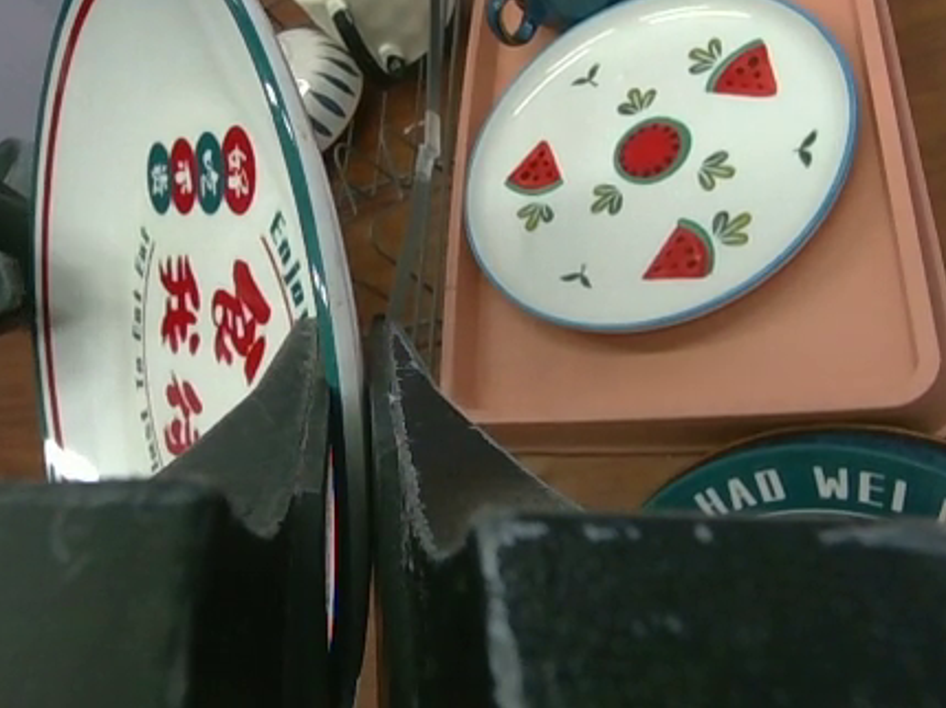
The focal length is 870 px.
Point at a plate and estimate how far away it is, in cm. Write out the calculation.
Pixel: (658, 163)
Endpoints: (473, 253), (847, 66)
Size in the image = √((847 − 473)² + (253 − 66)²) = 418 px
Real size ≈ 20.3 cm
Depth = focal length × real size / size in the image = 870 × 20.3 / 418 = 42.3 cm
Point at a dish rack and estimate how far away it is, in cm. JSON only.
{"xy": [390, 166], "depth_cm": 61.5}
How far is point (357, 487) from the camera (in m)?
0.111
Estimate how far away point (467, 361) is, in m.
0.465
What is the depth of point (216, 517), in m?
0.040
